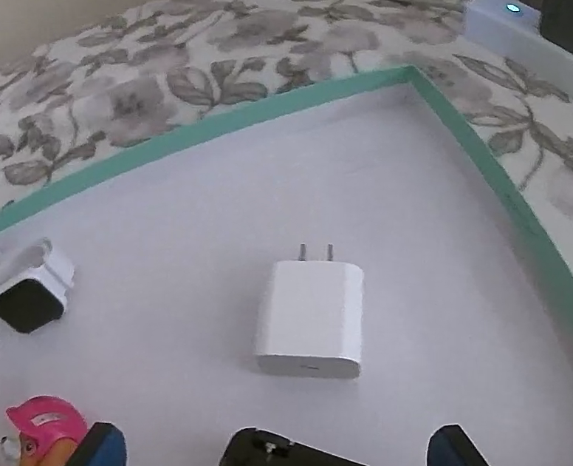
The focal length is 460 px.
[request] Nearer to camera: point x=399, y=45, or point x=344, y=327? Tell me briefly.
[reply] point x=344, y=327
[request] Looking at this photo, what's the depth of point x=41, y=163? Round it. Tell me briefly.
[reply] About 31 cm from the camera.
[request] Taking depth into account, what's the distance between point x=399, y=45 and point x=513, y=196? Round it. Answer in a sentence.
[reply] That's roughly 17 cm.
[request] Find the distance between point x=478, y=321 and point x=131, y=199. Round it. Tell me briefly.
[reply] Straight line: 20 cm.
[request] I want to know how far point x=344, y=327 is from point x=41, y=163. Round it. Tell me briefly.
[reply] Roughly 27 cm.
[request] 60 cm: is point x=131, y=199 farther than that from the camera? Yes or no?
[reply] no
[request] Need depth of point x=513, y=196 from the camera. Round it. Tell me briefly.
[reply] 19 cm or so.
